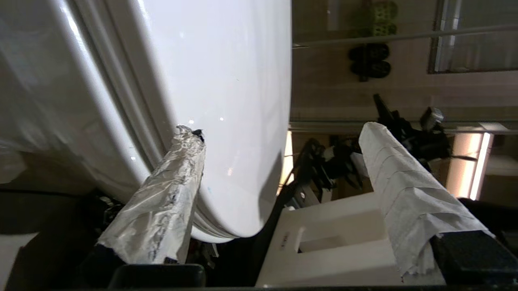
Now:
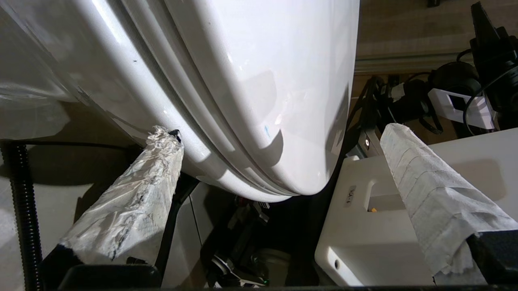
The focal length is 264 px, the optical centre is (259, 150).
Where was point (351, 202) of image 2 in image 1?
[284, 246]
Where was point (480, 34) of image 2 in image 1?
[381, 115]
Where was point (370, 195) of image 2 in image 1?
[300, 240]
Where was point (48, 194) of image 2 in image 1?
out of view
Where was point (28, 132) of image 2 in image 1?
out of view
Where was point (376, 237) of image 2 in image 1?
[301, 274]
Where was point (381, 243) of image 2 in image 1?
[305, 279]
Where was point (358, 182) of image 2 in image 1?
[291, 229]
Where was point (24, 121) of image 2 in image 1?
out of view
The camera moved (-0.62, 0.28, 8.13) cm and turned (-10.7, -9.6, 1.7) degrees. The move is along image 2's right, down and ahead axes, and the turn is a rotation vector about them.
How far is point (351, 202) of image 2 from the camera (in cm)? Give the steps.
Same point in image 1: (284, 246)
Lens distortion: small
Without the rotation = (284, 246) rotated by (10.7, 9.6, -1.7) degrees = (330, 194)
Shift in x = 330 - 351 = -21 px
Pixels from centre = 330 - 259 = 71 px
Depth = (focal length · move right - pixels from centre · move ahead) / shift = (264 · (-0.62) - 71 · 8.13) / (-21) = (-163.68 - 577.23) / (-21) = -740.91 / (-21) = 35.3 cm
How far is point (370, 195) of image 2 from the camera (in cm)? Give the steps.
Same point in image 1: (300, 240)
Lens distortion: small
Without the rotation = (300, 240) rotated by (10.7, 9.6, -1.7) degrees = (346, 188)
Shift in x = 346 - 370 = -24 px
Pixels from centre = 346 - 259 = 87 px
Depth = (focal length · move right - pixels from centre · move ahead) / shift = (264 · (-0.62) - 87 · 8.13) / (-24) = (-163.68 - 707.31) / (-24) = -870.99 / (-24) = 36.3 cm
